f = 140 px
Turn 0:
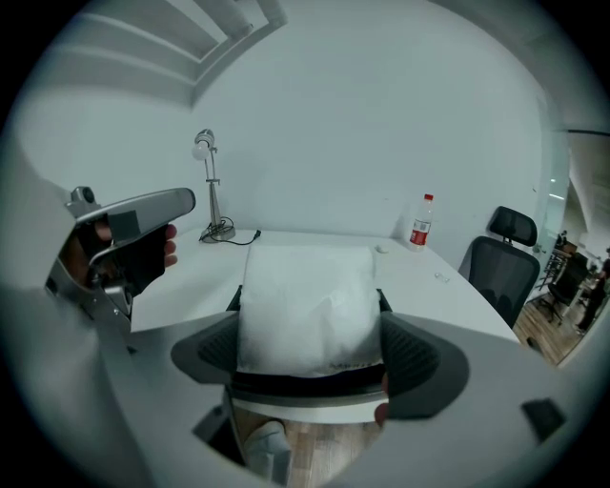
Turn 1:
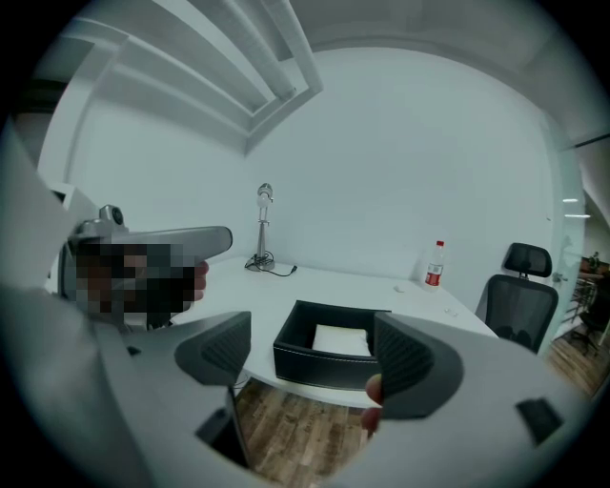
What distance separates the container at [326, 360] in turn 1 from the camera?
about 16.6cm
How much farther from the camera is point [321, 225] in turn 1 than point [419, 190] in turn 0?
24.0cm
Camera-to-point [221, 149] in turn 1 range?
about 70.7cm
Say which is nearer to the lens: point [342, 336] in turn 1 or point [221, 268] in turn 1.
point [342, 336] in turn 1
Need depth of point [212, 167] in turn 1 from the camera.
about 67.6cm
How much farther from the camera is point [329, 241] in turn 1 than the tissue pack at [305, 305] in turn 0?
68.7cm
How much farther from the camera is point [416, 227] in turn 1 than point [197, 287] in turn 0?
31.0cm
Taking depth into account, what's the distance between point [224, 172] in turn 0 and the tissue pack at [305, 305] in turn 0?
about 76.5cm
